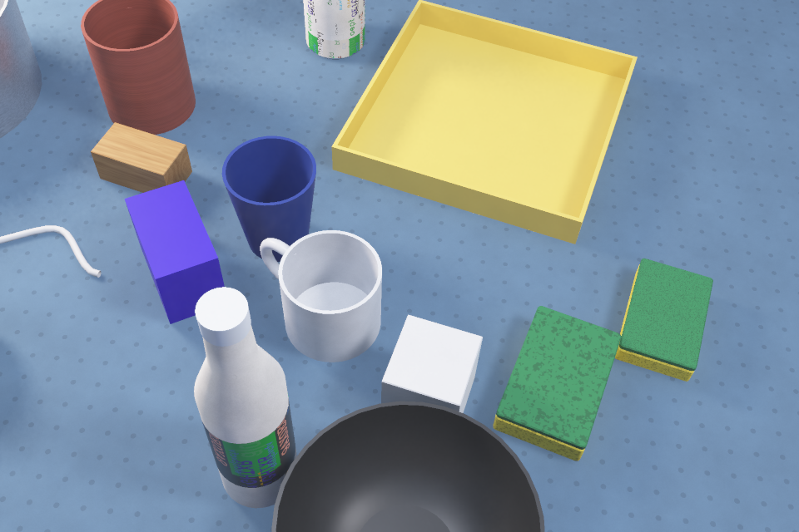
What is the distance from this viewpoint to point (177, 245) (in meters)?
0.74

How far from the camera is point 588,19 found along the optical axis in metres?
1.04

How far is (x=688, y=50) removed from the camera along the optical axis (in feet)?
3.31

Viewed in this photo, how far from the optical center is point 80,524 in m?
0.66

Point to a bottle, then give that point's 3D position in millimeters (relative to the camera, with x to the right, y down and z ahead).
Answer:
(242, 401), at (-98, 85, 554)

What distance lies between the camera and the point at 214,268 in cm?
74.0

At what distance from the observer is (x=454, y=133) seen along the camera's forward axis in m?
0.92

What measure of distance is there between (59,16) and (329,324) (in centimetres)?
56.1

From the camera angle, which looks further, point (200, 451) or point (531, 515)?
point (200, 451)

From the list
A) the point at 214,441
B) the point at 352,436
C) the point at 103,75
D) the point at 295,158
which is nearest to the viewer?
the point at 214,441

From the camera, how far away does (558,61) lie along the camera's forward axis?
0.99 metres

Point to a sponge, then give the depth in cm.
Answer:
(558, 383), 71.6 cm

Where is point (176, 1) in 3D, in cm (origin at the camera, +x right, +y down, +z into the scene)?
(-26.0, -30.9, 103.3)

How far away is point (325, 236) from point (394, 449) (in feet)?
0.61

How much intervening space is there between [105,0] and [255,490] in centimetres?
50.7

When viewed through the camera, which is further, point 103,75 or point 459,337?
point 103,75

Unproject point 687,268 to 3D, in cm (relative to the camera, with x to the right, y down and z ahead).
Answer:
(26.9, 0.3, 82.5)

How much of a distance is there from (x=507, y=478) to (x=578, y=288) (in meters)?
0.23

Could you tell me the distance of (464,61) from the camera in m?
0.98
